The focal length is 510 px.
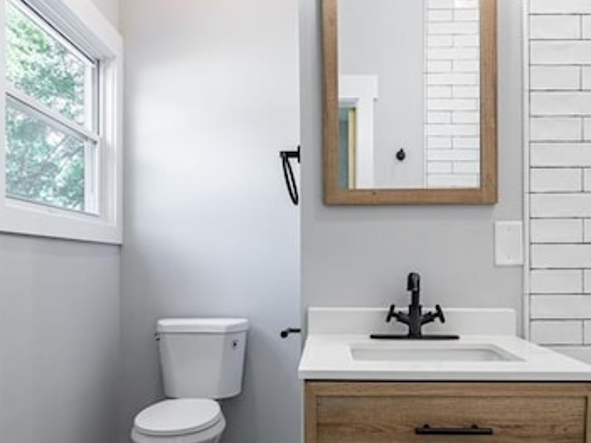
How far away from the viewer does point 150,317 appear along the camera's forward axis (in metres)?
2.63

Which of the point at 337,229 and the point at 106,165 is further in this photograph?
the point at 106,165

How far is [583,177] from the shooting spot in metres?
1.49

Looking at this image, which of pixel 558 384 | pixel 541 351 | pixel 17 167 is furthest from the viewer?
pixel 17 167

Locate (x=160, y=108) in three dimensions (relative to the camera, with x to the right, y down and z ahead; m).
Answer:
(-0.68, -0.56, 2.71)

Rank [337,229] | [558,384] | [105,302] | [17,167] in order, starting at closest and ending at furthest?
[558,384], [337,229], [17,167], [105,302]

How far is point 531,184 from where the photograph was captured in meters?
1.52

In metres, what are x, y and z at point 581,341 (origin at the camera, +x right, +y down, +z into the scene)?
(0.86, 0.36, 1.45)

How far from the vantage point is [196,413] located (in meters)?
2.05

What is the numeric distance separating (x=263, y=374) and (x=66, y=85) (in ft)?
5.41

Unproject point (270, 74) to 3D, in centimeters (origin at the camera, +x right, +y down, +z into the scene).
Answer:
(-12, -73, 267)

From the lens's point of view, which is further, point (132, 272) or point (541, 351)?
point (132, 272)

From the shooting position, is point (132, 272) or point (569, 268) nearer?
point (569, 268)

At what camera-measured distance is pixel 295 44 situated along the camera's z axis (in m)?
2.69

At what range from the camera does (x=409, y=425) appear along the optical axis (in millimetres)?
1035

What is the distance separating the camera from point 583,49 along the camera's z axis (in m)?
1.52

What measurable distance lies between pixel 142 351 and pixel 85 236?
0.70 metres

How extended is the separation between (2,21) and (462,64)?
1.52 meters

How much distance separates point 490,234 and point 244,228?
137cm

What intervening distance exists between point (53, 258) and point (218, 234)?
791mm

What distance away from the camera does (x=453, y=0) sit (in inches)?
62.6

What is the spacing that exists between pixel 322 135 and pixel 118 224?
143 cm

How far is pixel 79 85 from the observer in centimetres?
259
